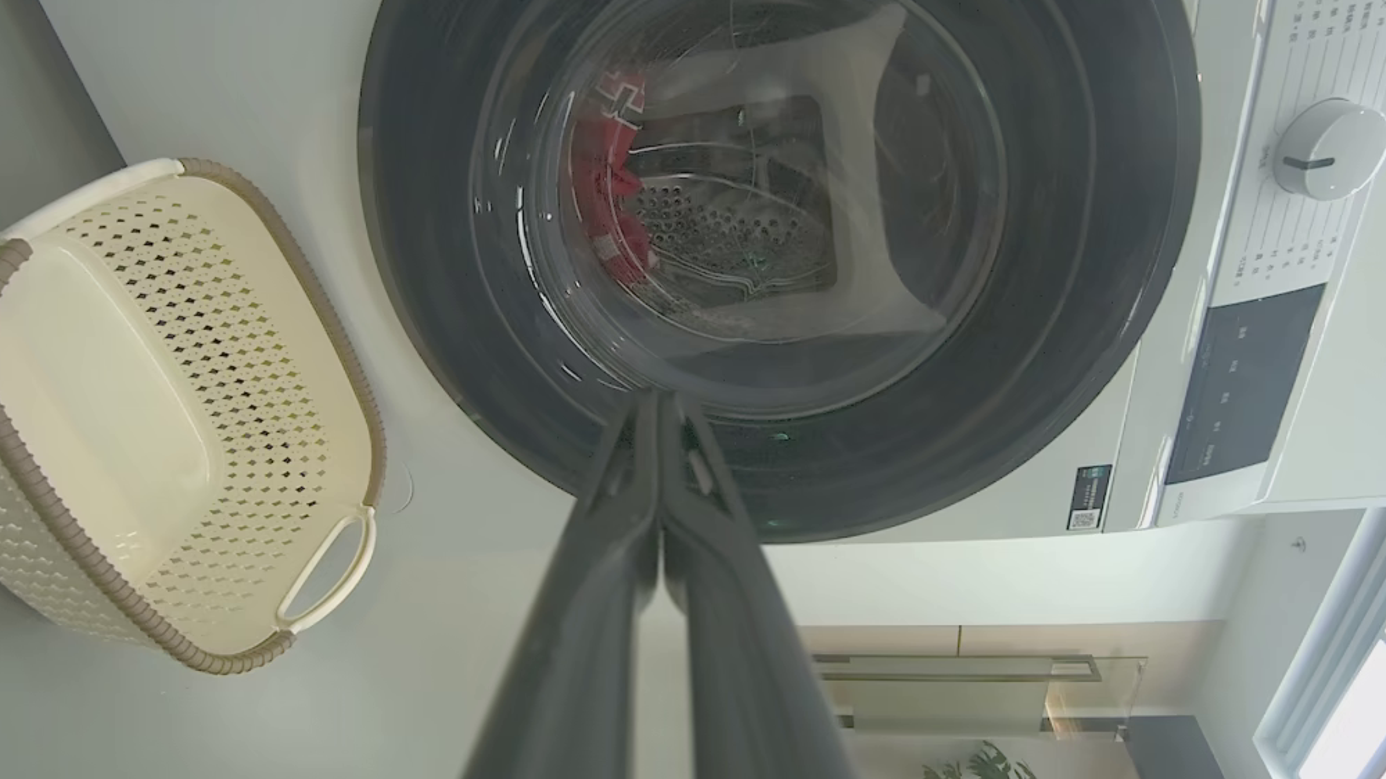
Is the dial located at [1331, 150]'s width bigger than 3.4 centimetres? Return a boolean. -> true
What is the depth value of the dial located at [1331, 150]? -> 33.8 centimetres
